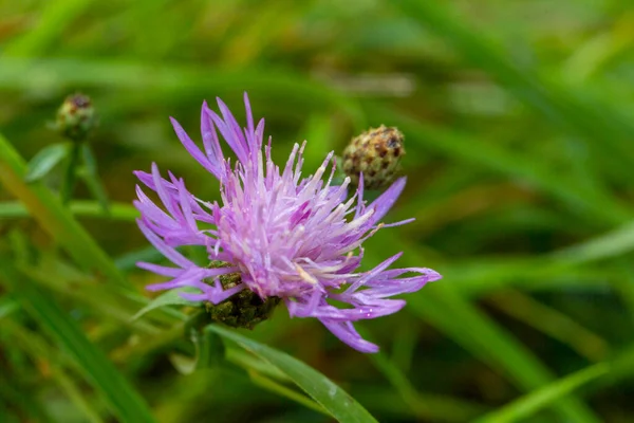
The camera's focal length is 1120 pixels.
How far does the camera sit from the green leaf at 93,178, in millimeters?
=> The green leaf at 93,178 has a depth from the camera of 181 millimeters.
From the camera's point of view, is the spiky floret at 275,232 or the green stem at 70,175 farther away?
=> Out of the green stem at 70,175 and the spiky floret at 275,232, the one further from the camera is the green stem.
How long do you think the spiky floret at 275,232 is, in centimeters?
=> At full length, the spiky floret at 275,232 measures close to 3.9 centimeters.
